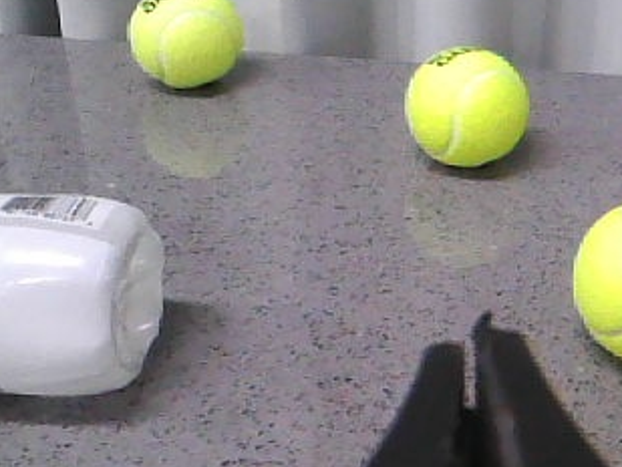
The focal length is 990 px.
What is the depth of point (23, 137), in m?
0.574
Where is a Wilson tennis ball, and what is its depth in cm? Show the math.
Pixel: (468, 97)
Opposite edges: (405, 106), (528, 106)
Size in pixels = 528 − 405 = 123 px
Physical size ≈ 6.7 cm
Depth = focal length × physical size ÷ size in pixels = 990 × 6.7 ÷ 123 = 53.9 cm
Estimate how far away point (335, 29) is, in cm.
71.7
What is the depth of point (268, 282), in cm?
44.9
